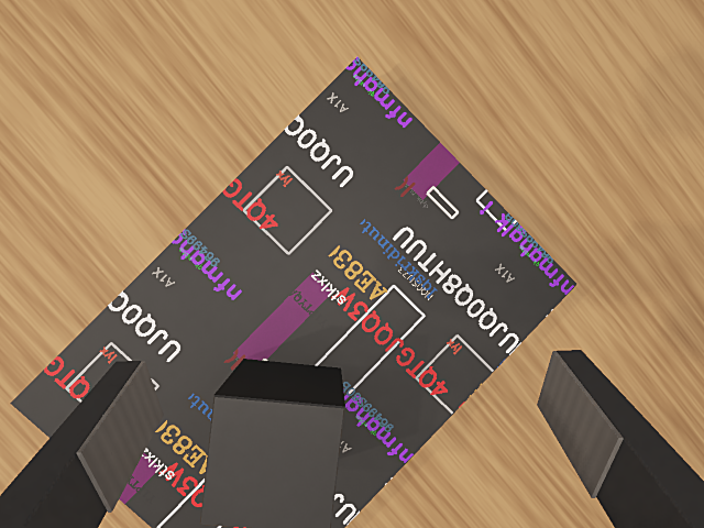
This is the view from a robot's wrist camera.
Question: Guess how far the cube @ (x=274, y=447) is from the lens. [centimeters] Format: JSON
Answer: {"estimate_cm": 13.0}

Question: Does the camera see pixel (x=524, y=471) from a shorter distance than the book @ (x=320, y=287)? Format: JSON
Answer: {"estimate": false}

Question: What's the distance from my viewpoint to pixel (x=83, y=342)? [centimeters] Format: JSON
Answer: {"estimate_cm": 16.9}

